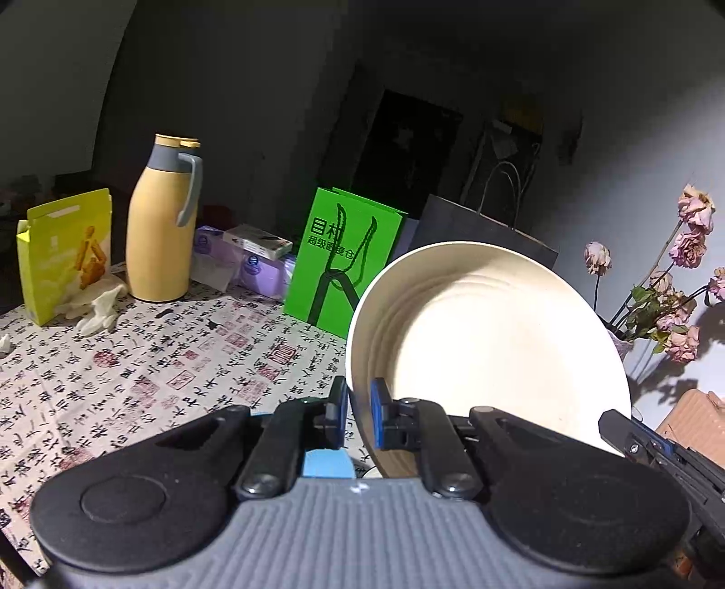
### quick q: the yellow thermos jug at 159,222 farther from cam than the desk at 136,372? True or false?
true

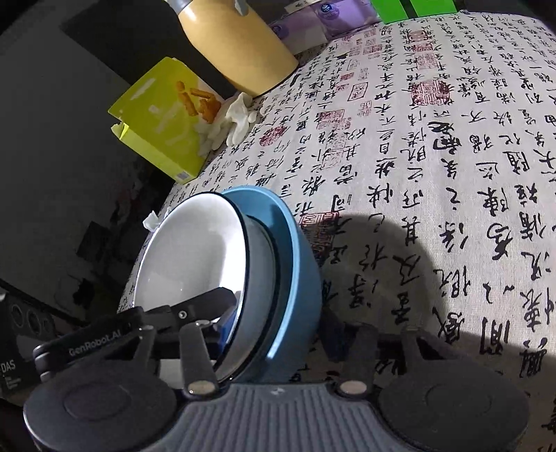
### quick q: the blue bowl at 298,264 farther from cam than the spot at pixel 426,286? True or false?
false

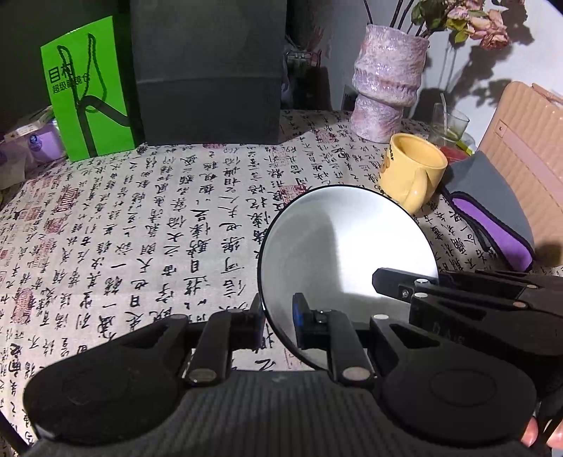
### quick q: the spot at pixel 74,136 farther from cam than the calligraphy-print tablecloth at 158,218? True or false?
true

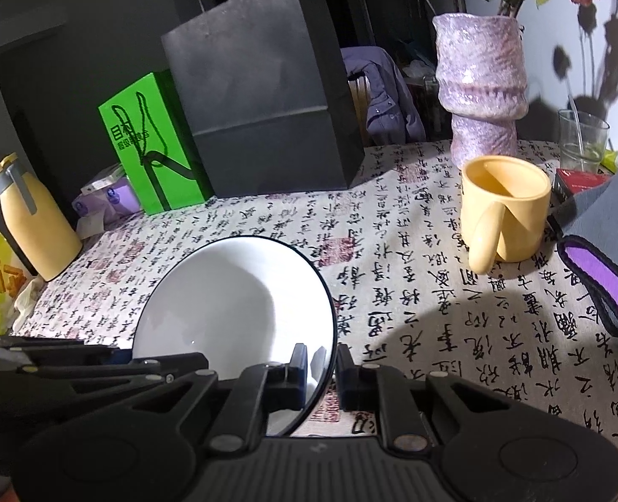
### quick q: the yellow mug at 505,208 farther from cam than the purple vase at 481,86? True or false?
false

